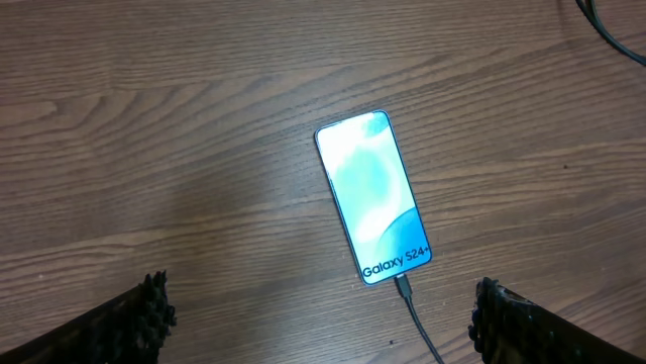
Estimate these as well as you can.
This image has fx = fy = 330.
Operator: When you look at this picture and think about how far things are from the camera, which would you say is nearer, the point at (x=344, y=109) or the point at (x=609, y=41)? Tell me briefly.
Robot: The point at (x=344, y=109) sits closer.
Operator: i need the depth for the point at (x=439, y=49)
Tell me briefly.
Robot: Roughly 34.2 centimeters.
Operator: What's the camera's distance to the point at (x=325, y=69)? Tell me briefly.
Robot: The depth is 32.1 centimeters.
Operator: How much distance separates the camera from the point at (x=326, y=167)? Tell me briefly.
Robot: About 31.1 centimeters.
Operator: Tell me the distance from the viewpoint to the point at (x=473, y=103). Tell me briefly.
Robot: It's 34.6 centimeters away.
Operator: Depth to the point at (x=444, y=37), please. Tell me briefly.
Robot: About 34.3 centimeters from the camera.
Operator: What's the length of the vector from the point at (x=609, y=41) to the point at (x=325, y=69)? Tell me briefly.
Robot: Straight line: 33.6 centimeters.
